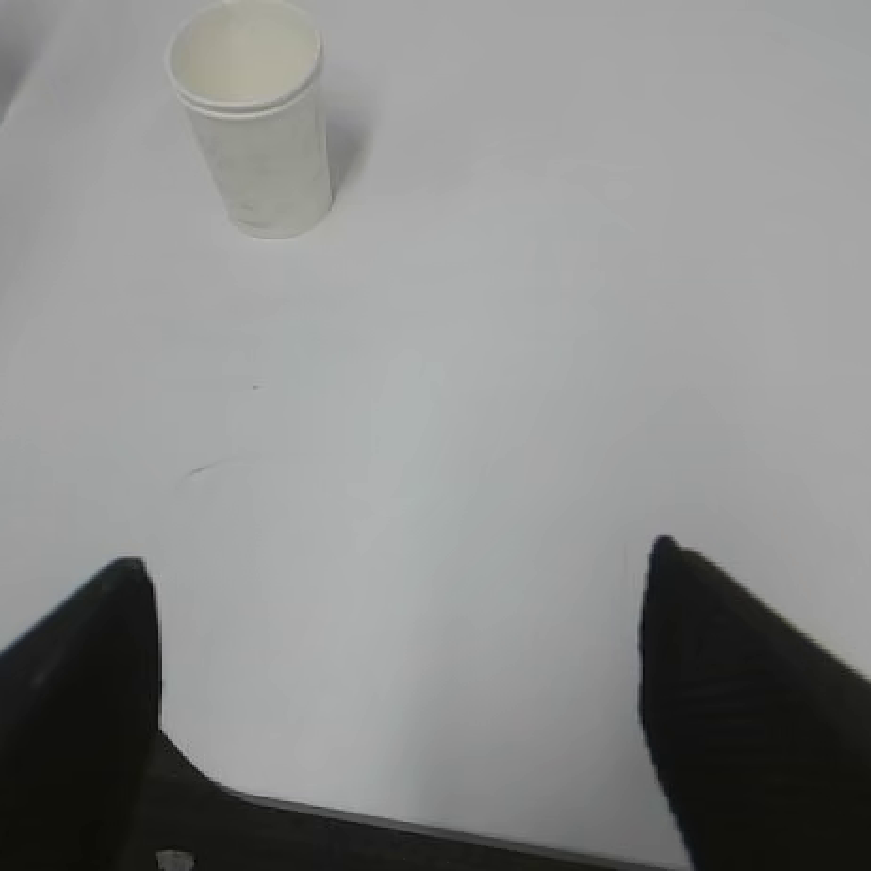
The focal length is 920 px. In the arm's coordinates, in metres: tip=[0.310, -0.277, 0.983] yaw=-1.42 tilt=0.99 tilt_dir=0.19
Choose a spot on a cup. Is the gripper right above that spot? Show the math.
Cup: at (251, 119)
Spot straight below the gripper: (428, 849)
Error right in the picture ≈ -0.065 m
Error up in the picture ≈ 0.273 m
Picture right, in the arm's axes = (cos(yaw), sin(yaw)) = (cos(-1.42), sin(-1.42)) = (0.150, -0.989)
Picture up, in the arm's axes = (-sin(yaw), cos(yaw)) = (0.989, 0.150)
Move = error right × picture right + error up × picture up = -0.065 × (0.150, -0.989) + 0.273 × (0.989, 0.150) = (0.260, 0.105) m
Goal = tip + move = (0.310, -0.277) + (0.260, 0.105) = (0.570, -0.172) m
Length of the move = √(0.260² + 0.105²) = 0.280 m
Lined up (within 0.02 m)? 0.280 ≥ 0.02, so no
